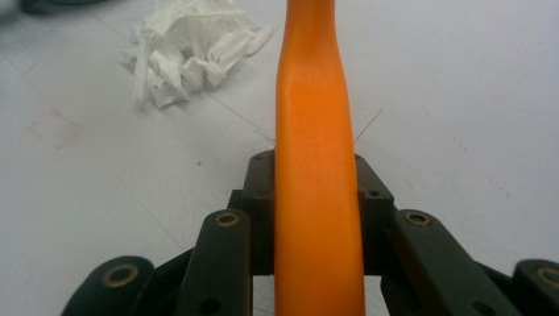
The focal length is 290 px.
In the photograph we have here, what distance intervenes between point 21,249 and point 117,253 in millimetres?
64

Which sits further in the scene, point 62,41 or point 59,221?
point 62,41

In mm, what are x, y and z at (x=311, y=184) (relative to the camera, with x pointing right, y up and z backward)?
(9, -7, -77)

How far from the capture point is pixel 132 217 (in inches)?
7.17

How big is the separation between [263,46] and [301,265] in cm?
22.5

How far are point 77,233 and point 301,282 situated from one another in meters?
0.17

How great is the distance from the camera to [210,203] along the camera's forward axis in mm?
183

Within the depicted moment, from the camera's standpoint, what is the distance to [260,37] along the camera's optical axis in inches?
10.26

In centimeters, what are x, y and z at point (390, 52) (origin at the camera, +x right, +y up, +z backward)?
(9.3, 8.8, -23.6)

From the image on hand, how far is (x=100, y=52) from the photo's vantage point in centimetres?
27.4

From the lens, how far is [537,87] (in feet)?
0.67

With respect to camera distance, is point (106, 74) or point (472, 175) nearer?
point (472, 175)

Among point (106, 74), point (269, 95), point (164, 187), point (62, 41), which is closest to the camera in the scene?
point (164, 187)

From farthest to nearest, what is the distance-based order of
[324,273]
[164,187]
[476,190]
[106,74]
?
[106,74] > [164,187] > [476,190] > [324,273]

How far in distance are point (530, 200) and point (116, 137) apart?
10.87 inches

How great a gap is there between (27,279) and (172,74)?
6.17 inches

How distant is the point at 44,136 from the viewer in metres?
0.22

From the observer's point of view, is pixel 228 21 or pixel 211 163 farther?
pixel 228 21

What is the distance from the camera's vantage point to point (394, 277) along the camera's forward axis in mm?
70

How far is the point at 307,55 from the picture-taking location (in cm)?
9.2

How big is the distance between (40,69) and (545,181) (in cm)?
40.7

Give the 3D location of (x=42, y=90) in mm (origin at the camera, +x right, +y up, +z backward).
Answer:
(-209, 60, -252)

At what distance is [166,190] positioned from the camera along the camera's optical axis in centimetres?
19.0
